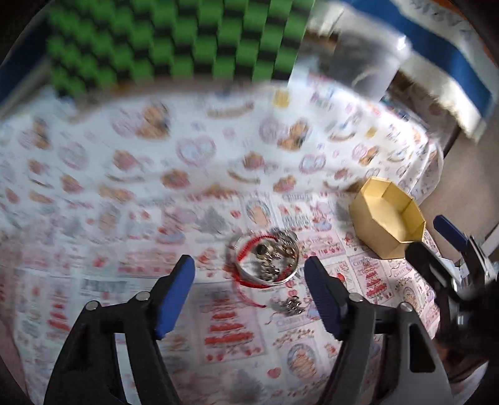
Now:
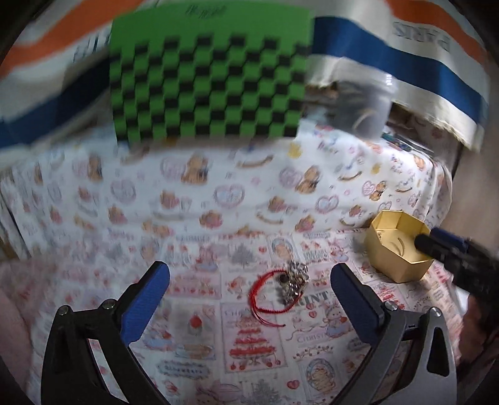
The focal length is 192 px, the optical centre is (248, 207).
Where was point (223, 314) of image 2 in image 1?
[194, 297]
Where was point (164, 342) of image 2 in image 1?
hidden
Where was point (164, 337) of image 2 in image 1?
hidden
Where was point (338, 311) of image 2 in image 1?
hidden
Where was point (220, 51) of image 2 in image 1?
out of view
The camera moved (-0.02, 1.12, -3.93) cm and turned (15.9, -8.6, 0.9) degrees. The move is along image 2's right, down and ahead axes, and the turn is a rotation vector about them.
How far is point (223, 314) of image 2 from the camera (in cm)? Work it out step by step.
In image 1: (194, 297)
Lens distortion: too large to triangulate
Depth by eye ≈ 16.4 cm
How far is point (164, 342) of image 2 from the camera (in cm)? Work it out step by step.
In image 1: hidden, so can't triangulate
Depth by eye ≈ 13.0 cm
